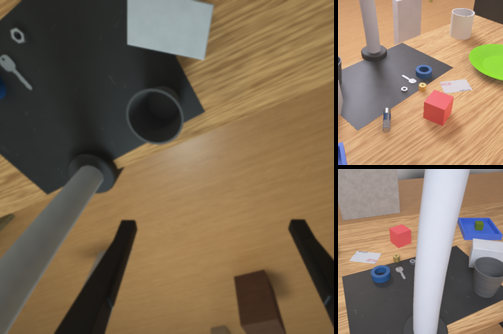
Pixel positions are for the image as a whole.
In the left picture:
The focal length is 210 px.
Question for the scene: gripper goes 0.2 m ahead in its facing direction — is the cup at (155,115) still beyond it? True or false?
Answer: True
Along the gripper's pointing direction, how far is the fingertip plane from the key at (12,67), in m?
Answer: 0.267 m in the pointing direction.
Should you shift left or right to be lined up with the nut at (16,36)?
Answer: Left, that's it.
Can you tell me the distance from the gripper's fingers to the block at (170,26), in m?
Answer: 0.225 m, roughly.
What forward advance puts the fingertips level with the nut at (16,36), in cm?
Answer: 26.6 cm or so.
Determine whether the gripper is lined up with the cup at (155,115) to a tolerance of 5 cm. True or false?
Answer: False
